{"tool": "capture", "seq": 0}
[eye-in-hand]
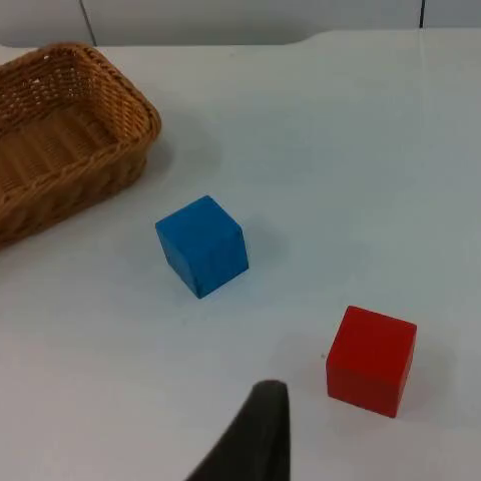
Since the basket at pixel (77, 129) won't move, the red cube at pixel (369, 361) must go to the left in the image to meet it.
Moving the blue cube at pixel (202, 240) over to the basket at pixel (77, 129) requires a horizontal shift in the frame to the left.
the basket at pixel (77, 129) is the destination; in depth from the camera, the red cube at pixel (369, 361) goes farther
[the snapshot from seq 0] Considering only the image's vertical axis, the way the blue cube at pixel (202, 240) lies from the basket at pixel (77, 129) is down.
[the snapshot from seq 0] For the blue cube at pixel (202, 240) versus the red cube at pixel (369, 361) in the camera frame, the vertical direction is up.
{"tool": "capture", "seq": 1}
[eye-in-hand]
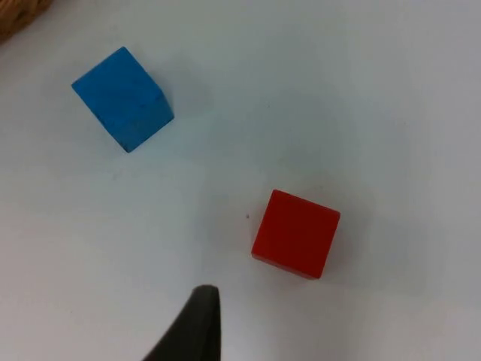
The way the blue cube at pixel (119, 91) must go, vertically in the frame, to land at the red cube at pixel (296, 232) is down.
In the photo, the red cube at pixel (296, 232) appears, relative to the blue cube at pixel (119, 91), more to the right.
